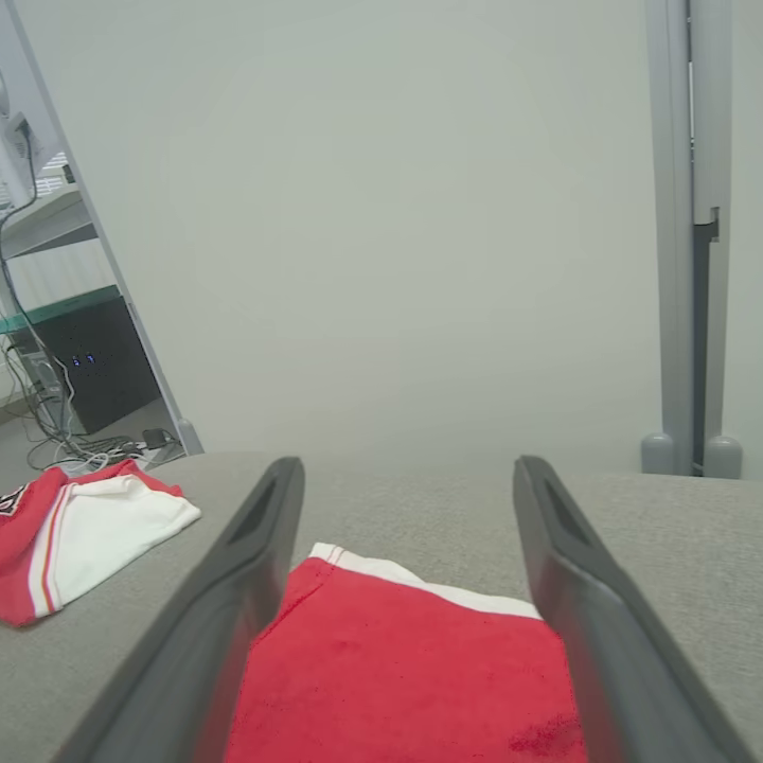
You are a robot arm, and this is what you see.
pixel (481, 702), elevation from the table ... 37 millimeters
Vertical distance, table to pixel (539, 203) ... 199 millimeters
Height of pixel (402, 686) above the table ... 39 millimeters
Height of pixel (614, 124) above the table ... 262 millimeters
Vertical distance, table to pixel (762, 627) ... 0 millimeters
